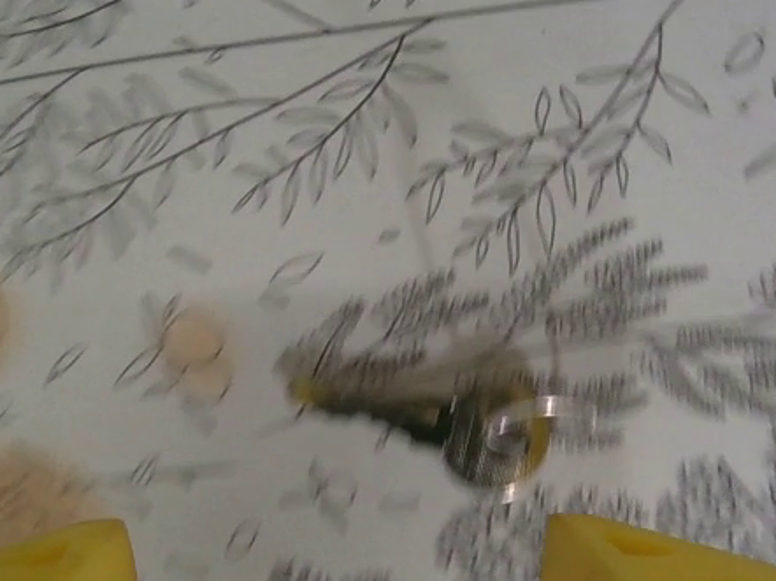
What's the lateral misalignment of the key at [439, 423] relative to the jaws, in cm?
right: 1.8

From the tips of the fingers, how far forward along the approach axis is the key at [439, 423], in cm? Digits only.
2.6

